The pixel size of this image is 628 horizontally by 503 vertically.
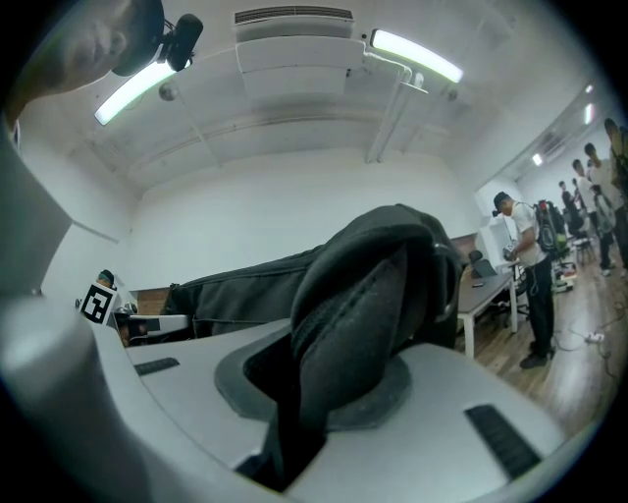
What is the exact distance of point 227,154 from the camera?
154.5 centimetres

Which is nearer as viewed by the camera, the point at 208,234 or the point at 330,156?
the point at 208,234

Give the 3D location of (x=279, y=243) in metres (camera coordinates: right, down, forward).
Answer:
(-0.348, -0.060, 1.445)

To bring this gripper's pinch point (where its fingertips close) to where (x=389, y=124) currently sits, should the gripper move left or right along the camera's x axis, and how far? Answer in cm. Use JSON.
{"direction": "right", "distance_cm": 84.6}

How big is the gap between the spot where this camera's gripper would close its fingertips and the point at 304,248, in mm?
1347

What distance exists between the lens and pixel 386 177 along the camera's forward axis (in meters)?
1.729

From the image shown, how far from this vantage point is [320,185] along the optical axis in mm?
1630

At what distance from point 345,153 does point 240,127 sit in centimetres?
134.4

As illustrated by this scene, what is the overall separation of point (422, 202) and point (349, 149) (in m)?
1.226

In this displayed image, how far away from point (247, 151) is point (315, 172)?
921 millimetres

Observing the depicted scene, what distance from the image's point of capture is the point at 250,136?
1402 mm

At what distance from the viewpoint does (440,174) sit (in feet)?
6.103

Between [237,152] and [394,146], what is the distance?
2.228 metres

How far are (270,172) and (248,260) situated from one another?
107.7cm

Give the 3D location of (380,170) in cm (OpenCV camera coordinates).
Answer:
(88.3, -105.4, 175.0)

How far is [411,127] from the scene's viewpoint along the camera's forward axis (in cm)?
147.1

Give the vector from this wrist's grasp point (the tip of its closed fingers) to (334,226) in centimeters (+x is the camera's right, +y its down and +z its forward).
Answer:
(21.4, -29.0, 141.5)

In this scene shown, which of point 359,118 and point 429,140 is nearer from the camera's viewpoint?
point 359,118

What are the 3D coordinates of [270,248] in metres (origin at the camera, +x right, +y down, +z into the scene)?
(-0.434, -0.011, 1.427)

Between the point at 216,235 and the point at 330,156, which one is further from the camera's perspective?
the point at 330,156

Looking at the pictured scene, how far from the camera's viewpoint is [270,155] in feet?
5.552

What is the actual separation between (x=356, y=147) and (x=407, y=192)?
93.9 centimetres

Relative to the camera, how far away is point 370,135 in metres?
1.628

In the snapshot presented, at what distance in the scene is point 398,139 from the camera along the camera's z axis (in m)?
1.692
